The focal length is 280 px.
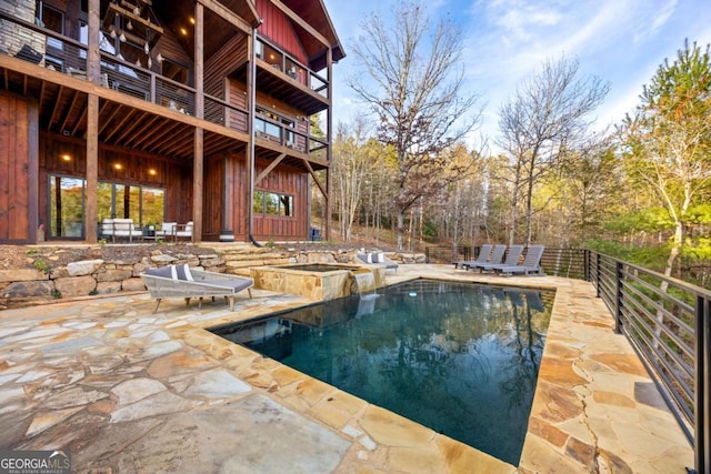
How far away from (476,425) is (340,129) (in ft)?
62.0

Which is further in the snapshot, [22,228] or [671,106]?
[671,106]

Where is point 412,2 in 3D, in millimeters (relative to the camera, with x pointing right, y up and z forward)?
(2481, 10166, 12109)

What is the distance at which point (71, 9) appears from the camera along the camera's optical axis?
24.2ft

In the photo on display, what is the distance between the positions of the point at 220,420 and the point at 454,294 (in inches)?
206

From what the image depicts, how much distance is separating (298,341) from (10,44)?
947cm

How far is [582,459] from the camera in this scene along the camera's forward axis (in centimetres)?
136

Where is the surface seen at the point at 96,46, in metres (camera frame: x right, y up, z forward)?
(-5.24, 3.86, 5.64)

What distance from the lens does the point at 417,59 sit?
12586 millimetres

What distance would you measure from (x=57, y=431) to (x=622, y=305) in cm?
520

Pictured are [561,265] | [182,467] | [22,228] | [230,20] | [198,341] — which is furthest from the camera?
[561,265]

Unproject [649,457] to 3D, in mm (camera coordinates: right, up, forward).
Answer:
(1455, -1095, 1383)

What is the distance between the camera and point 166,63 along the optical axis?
9.33m

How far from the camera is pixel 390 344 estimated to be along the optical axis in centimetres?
336

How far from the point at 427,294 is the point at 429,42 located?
39.5ft

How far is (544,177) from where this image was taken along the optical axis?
12.8 m

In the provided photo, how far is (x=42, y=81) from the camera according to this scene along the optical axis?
5.25 m

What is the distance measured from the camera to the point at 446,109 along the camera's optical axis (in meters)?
12.8

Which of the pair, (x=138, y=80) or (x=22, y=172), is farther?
(x=138, y=80)

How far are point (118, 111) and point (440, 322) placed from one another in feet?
27.1

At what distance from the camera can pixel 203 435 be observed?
1.49 metres

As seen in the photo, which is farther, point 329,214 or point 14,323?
point 329,214

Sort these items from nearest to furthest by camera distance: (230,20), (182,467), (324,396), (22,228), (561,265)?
(182,467)
(324,396)
(22,228)
(230,20)
(561,265)
